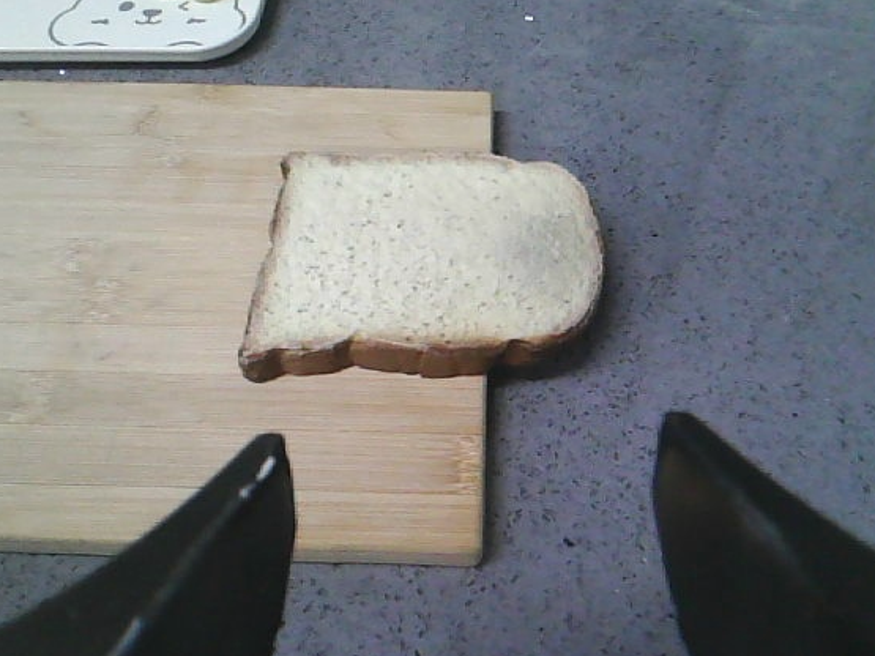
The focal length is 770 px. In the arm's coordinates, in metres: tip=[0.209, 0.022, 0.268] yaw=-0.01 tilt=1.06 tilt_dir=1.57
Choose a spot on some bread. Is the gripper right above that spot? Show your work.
Bread: at (421, 262)
Where the gripper would land: below the picture
Offset right in the picture ≈ -0.026 m
Offset up in the picture ≈ 0.152 m
Picture right, in the arm's axes = (cos(yaw), sin(yaw)) = (cos(-0.01), sin(-0.01)) = (1.000, -0.010)
Picture up, in the arm's axes = (-sin(yaw), cos(yaw)) = (0.010, 1.000)
Move = offset right · picture right + offset up · picture up = -0.026 · (1.000, -0.010) + 0.152 · (0.010, 1.000) = (-0.024, 0.152) m
Target = tip + move = (0.209, 0.022) + (-0.024, 0.152) = (0.185, 0.174) m
Distance to move = √((-0.024)² + 0.152²) = 0.154 m
Lined up (within 0.02 m)? 0.154 ≥ 0.02, so no
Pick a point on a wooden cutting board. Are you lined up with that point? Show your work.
Wooden cutting board: at (155, 305)
Where the gripper would land: below the picture
Offset right in the picture ≈ -0.136 m
Offset up in the picture ≈ 0.145 m
Picture right, in the arm's axes = (cos(yaw), sin(yaw)) = (cos(-0.01), sin(-0.01)) = (1.000, -0.010)
Picture up, in the arm's axes = (-sin(yaw), cos(yaw)) = (0.010, 1.000)
Move = offset right · picture right + offset up · picture up = -0.136 · (1.000, -0.010) + 0.145 · (0.010, 1.000) = (-0.135, 0.146) m
Target = tip + move = (0.209, 0.022) + (-0.135, 0.146) = (0.074, 0.168) m
Distance to move = √((-0.135)² + 0.146²) = 0.199 m
Lined up (within 0.02 m)? 0.199 ≥ 0.02, so no
